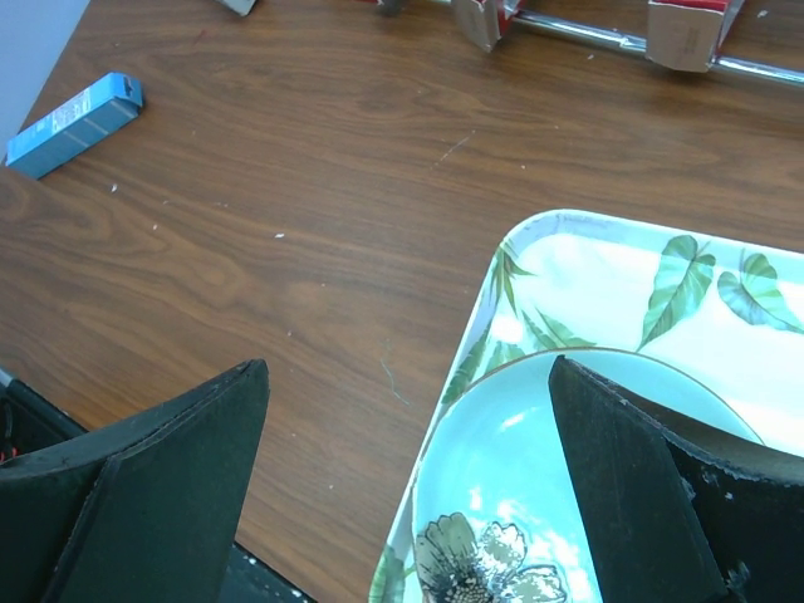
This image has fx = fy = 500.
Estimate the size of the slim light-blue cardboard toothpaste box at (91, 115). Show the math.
True span ≈ 17.5 cm
Edge pixels: (13, 167), (140, 83)
Span in pixels = √((140 - 13)² + (167 - 83)²) = 152 px
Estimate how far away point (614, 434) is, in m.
0.10
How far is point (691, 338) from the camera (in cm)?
28.7
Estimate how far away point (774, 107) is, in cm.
30.9
